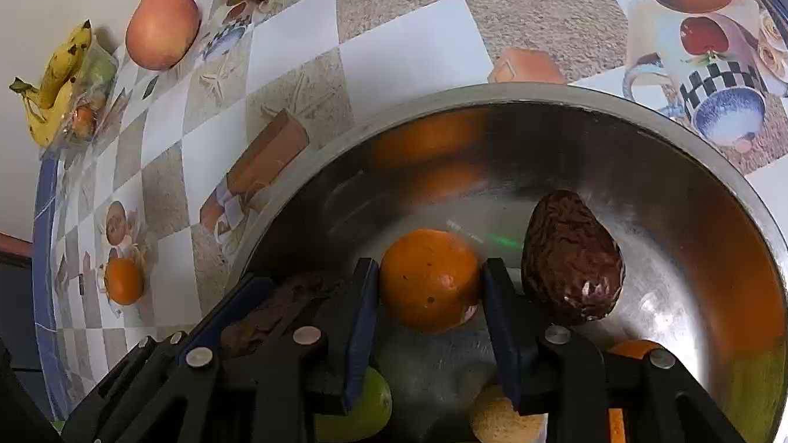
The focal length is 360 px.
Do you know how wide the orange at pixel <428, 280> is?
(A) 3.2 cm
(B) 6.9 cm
A
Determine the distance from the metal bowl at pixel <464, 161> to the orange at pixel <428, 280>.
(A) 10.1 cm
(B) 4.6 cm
B
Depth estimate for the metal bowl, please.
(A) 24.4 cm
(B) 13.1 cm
B
